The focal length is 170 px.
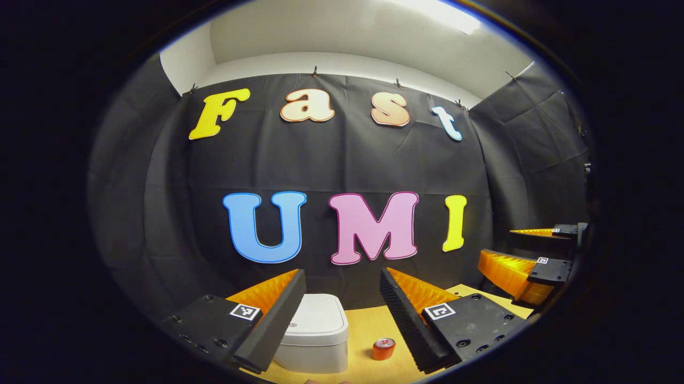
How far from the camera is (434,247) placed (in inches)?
25.26

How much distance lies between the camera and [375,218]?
2.041 ft

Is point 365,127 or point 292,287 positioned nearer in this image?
point 292,287

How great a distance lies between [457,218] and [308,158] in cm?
71.1

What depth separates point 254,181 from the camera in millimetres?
584

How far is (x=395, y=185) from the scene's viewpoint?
0.638 m

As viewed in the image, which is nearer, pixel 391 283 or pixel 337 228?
pixel 391 283

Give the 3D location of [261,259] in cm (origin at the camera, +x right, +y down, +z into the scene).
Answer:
(-31.3, 26.9, 56.7)

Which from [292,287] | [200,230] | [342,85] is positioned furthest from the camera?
[342,85]

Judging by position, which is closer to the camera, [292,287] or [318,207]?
[292,287]

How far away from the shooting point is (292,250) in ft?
1.915

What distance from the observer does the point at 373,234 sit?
2.025 ft

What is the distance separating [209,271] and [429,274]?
103.0 cm

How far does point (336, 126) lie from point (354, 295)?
2.676ft

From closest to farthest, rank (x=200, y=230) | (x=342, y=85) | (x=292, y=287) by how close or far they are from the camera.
(x=292, y=287) → (x=200, y=230) → (x=342, y=85)

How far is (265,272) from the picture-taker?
1.883 feet

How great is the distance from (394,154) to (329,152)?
0.259 meters

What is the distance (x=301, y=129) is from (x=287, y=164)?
0.571 ft

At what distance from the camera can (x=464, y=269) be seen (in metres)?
0.661

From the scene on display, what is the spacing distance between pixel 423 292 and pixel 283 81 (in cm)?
100.3

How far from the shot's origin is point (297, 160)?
0.615 meters

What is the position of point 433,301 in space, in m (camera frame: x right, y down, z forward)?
(0.058, 0.074, 0.078)

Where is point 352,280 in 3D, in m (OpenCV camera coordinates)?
(0.043, 0.376, 0.615)
